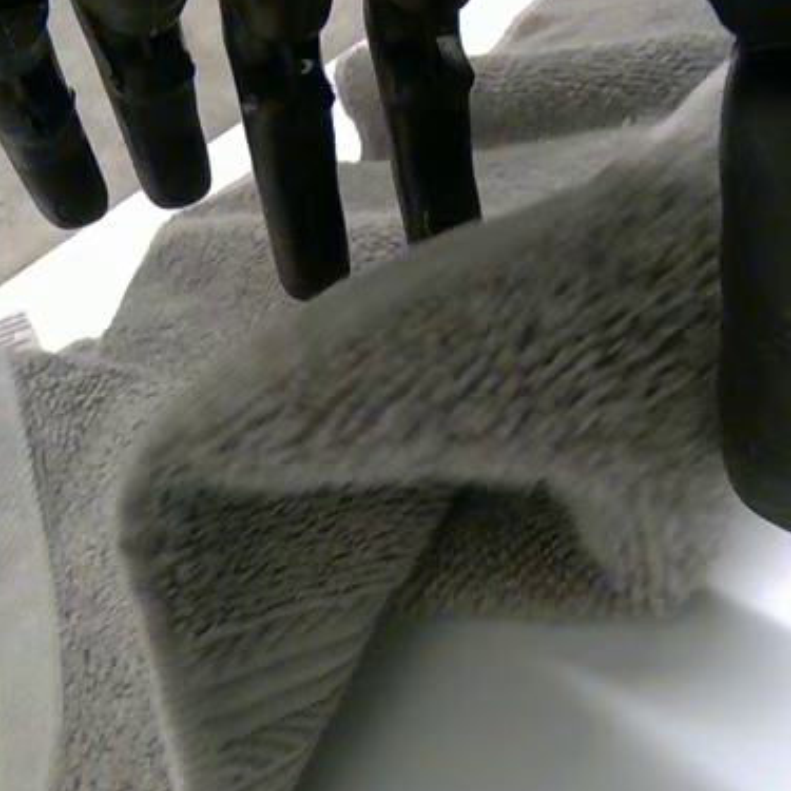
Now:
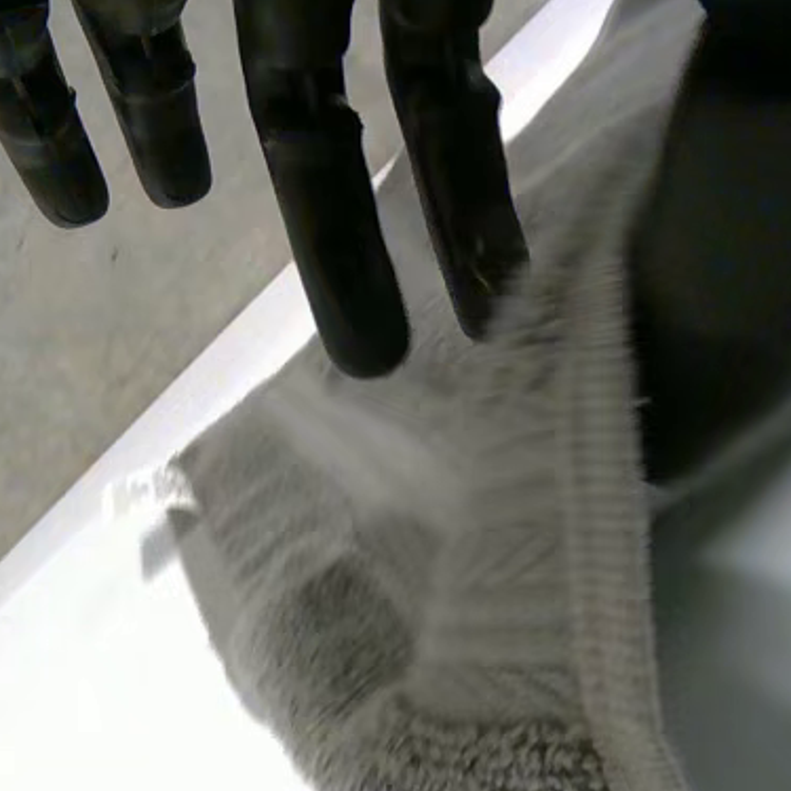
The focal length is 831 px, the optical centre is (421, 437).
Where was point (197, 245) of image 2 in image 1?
out of view
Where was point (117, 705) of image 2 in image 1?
out of view
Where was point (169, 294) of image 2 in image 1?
out of view
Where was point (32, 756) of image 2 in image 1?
out of view
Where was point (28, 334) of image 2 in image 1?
out of view
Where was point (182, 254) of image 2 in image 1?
out of view
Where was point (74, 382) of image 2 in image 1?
out of view
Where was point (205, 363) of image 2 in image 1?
out of view
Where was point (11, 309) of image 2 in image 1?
out of view
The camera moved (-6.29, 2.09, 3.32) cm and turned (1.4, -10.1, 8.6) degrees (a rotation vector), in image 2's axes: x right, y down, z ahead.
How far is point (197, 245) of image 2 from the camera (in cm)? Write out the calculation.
Same point in image 1: out of view, so can't triangulate
Depth by eye ≈ 66.8 cm
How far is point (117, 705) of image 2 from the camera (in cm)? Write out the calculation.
Same point in image 1: out of view, so can't triangulate
Depth by eye ≈ 35.2 cm
